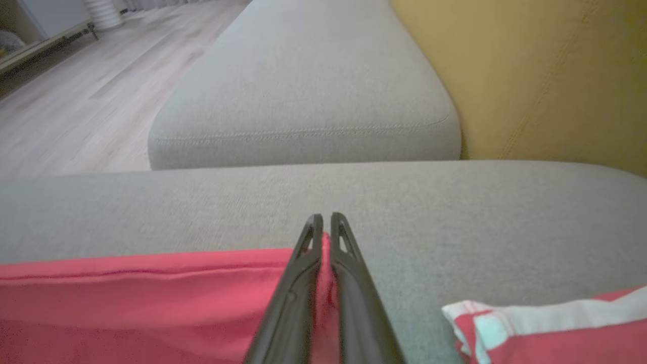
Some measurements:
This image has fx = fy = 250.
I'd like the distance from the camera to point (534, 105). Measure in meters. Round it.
around 0.31 m
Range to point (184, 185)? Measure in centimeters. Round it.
around 27 cm
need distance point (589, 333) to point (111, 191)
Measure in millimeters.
around 412 mm
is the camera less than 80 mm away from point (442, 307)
no
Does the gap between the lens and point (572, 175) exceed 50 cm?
no
